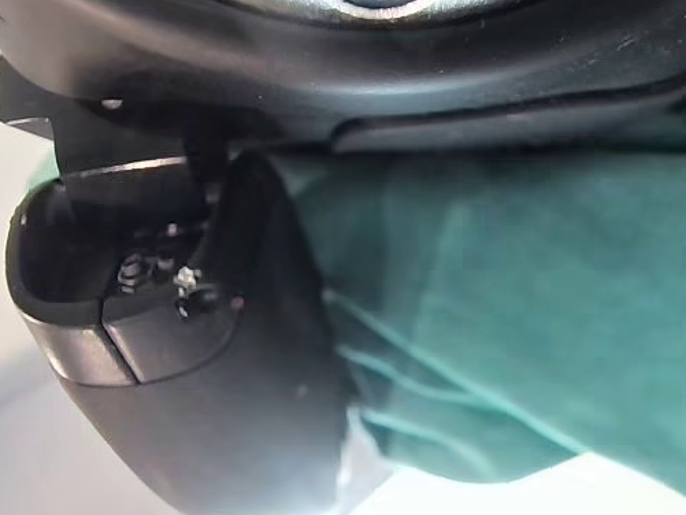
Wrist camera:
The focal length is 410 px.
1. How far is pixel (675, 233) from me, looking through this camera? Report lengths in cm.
approximately 7.5 centimeters
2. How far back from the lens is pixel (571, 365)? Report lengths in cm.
approximately 8.3 centimeters
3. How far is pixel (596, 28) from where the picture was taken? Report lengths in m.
approximately 0.048 meters
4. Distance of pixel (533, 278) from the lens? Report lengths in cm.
approximately 8.1 centimeters
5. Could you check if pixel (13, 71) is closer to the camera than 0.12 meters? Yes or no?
yes
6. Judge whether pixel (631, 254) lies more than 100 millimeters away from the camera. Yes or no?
no
